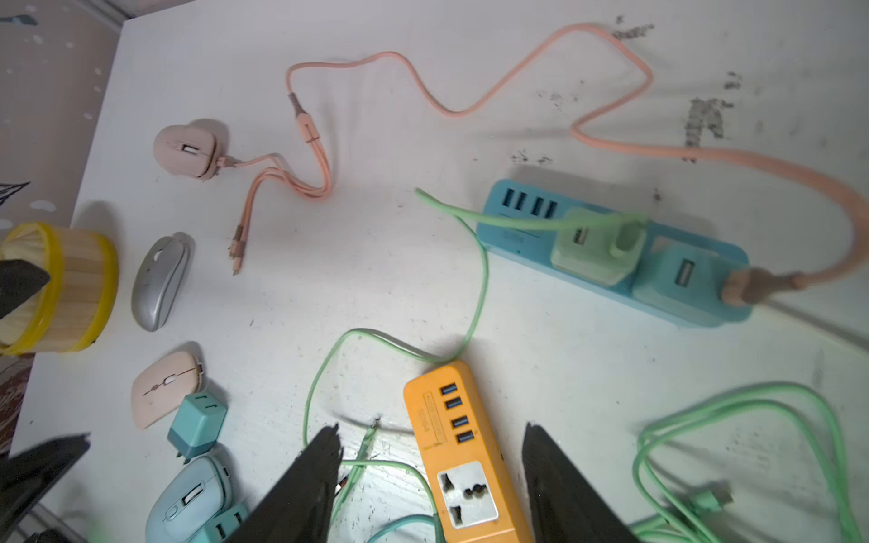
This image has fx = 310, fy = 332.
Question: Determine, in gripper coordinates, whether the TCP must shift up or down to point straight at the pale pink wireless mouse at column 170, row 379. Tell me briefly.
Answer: The gripper should go down.

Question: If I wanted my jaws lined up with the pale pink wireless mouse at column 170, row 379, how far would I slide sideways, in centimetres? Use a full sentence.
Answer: The off-center distance of the pale pink wireless mouse at column 170, row 379 from the gripper centerline is 28.8 centimetres left.

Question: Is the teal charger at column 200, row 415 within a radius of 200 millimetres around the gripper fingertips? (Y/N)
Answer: N

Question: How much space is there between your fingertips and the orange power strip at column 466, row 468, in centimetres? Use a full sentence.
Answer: The distance separating the orange power strip at column 466, row 468 from the fingertips is 14.1 centimetres.

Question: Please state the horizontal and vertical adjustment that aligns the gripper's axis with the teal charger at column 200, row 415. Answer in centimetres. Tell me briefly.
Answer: Go 23.5 centimetres left and 17.3 centimetres down.

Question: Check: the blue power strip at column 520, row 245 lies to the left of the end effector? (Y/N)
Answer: N

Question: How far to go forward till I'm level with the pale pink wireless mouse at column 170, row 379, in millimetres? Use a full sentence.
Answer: Along the gripper's pointing direction, the pale pink wireless mouse at column 170, row 379 lies ahead of the fingertips by 182 millimetres.

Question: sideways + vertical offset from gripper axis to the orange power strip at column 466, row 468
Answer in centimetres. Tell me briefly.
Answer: It's 2.2 centimetres right and 12.1 centimetres down.

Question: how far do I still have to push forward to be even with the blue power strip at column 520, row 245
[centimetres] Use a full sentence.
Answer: Projected onto the approach axis, the distance from the fingertips to the blue power strip at column 520, row 245 comes to 14.0 centimetres.

